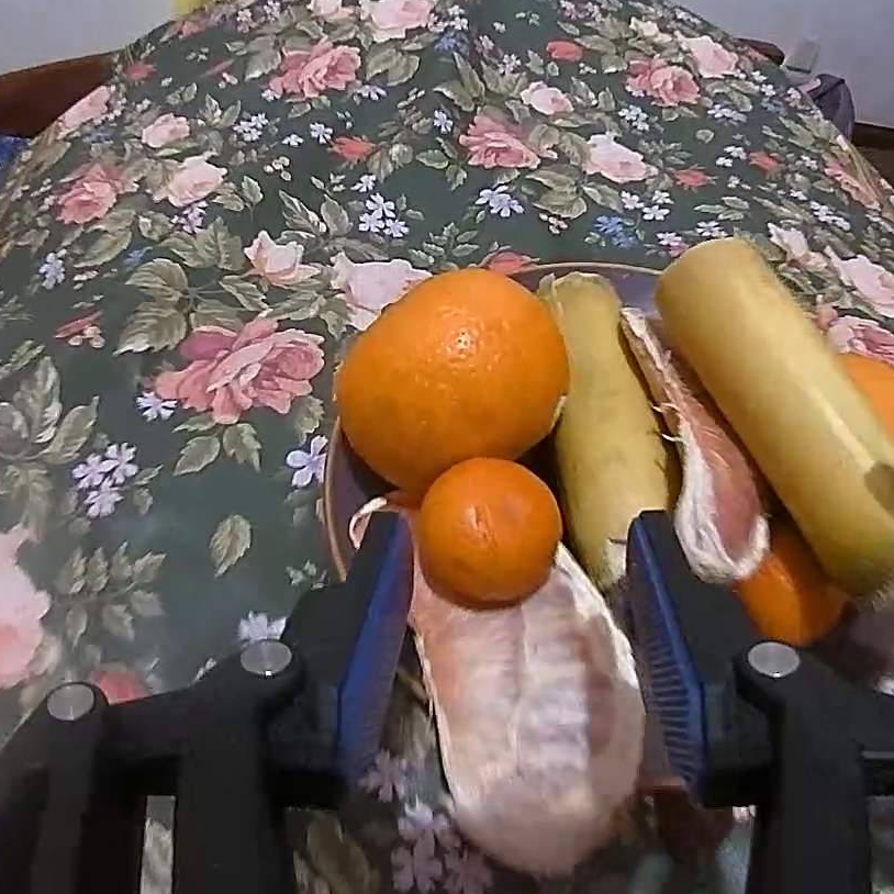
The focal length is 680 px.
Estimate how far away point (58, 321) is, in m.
0.217
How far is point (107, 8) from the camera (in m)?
1.036
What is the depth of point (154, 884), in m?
0.108
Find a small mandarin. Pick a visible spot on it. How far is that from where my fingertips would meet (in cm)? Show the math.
Where the fingertips would meet: pixel (522, 537), depth ≈ 13.1 cm
Small mandarin: pixel (490, 532), depth ≈ 14.8 cm
Ahead = object depth - fingertip depth = 14.8 - 13.1 = 1.7 cm
Right of the fingertips ≈ -0.7 cm
Down from the fingertips ≈ 0.3 cm
Straight-line distance = sqrt(ahead^2 + right^2 + down^2) = sqrt(1.7^2 + (-0.7)^2 + 0.3^2) = 1.9 cm
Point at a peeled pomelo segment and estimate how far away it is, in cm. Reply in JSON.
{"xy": [532, 718], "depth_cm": 13.3}
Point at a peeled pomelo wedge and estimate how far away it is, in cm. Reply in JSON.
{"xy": [705, 465], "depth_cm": 15.9}
